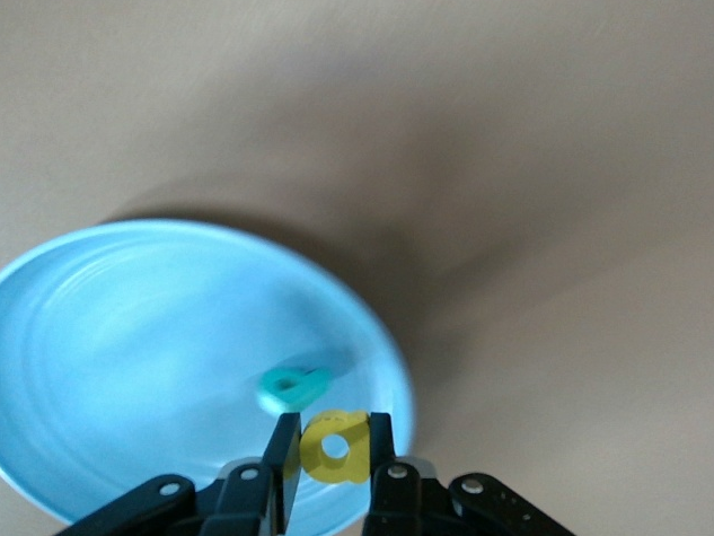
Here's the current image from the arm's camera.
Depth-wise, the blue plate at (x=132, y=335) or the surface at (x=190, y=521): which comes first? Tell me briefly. The surface at (x=190, y=521), by the look of it.
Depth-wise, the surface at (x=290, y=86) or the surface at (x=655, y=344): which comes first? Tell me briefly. The surface at (x=290, y=86), by the look of it.
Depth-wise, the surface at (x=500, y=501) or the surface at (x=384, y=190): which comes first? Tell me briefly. The surface at (x=500, y=501), by the look of it.
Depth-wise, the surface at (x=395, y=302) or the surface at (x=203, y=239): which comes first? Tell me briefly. The surface at (x=203, y=239), by the look of it.
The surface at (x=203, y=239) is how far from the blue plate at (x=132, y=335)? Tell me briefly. Approximately 6.4 cm.
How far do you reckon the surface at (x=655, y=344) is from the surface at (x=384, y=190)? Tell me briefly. 15.4 cm or so.
